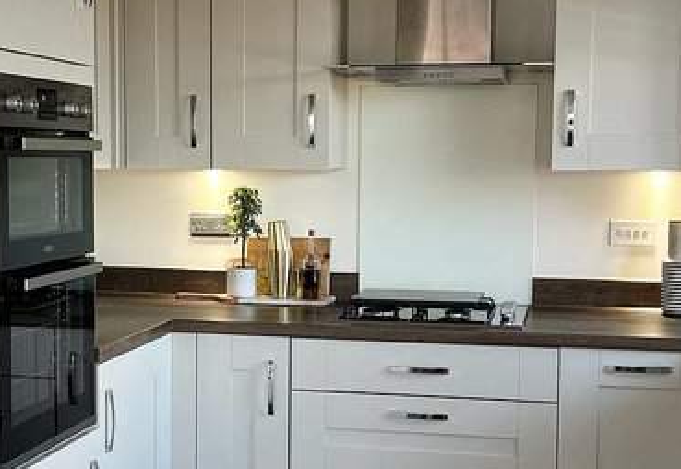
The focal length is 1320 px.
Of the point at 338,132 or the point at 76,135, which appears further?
the point at 338,132

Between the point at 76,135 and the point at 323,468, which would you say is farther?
the point at 323,468

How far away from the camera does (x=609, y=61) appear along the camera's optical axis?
13.4ft

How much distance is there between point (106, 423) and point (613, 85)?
1.85 m

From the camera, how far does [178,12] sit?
434 centimetres

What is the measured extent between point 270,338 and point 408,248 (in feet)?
2.45

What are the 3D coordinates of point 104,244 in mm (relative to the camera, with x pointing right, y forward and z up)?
(-864, 4801, -37)

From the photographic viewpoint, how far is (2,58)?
2.81 metres

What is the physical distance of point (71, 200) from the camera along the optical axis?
3.20 metres

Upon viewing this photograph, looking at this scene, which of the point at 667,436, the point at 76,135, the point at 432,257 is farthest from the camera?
the point at 432,257

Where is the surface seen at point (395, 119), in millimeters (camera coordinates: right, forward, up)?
(186, 4539, 390)

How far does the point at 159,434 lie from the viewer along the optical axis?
3.92 metres

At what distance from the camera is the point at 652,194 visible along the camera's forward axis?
14.4ft

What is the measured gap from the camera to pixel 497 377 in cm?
390

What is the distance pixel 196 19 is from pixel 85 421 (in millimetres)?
1565

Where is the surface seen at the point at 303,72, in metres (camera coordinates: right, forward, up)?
(-0.12, 4.28, 0.52)

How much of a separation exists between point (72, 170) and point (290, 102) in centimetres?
121

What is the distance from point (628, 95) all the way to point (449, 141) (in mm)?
661

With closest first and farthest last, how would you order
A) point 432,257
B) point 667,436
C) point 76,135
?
point 76,135 → point 667,436 → point 432,257

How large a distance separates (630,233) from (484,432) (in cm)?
93

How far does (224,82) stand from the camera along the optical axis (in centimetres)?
433

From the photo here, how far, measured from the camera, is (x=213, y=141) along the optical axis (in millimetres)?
4353

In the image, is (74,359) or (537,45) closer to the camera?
(74,359)
